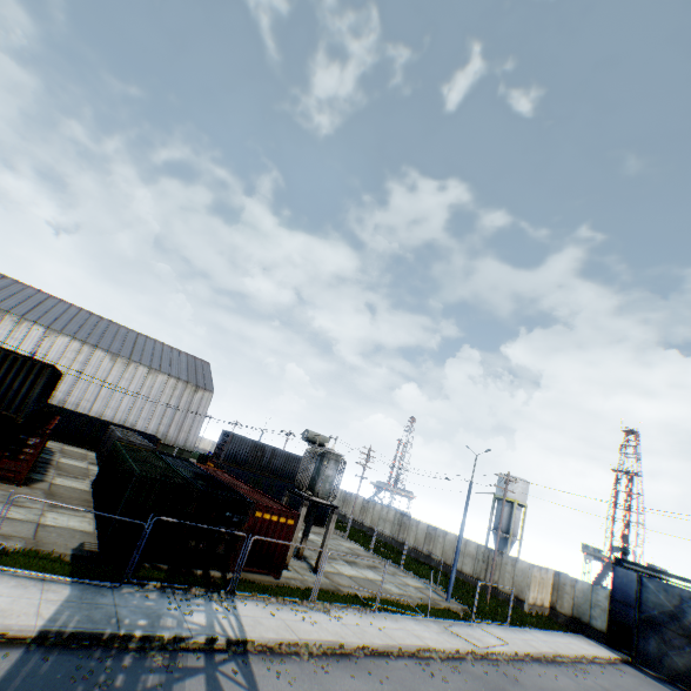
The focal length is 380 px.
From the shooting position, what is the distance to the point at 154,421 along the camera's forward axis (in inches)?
2095

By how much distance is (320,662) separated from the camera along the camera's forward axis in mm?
11578

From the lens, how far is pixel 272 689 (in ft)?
31.0

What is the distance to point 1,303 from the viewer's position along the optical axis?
47407 mm

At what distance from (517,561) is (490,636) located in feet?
43.4

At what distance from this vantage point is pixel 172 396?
2195 inches

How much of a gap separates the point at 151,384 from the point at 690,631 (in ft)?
198

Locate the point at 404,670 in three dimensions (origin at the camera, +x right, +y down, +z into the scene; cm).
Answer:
(208, 1147, 1293)

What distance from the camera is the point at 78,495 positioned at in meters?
20.4

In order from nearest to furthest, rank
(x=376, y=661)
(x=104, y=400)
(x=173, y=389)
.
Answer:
(x=376, y=661) → (x=104, y=400) → (x=173, y=389)

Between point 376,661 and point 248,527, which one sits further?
point 248,527

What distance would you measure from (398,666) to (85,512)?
15517 millimetres

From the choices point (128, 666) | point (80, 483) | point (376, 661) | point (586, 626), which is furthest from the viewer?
point (586, 626)

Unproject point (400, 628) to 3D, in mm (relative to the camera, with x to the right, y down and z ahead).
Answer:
(2420, 12590, 16345)

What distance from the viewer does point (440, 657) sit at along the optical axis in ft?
49.6

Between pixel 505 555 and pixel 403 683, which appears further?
pixel 505 555

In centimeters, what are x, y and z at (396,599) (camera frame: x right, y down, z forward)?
(289, 1447, 2089)

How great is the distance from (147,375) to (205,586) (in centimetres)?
4722

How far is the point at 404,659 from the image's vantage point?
1378 centimetres

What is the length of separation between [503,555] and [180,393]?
47088mm

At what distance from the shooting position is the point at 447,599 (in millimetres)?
24356

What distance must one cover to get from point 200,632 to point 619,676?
24658 millimetres

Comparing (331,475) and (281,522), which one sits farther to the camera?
(331,475)
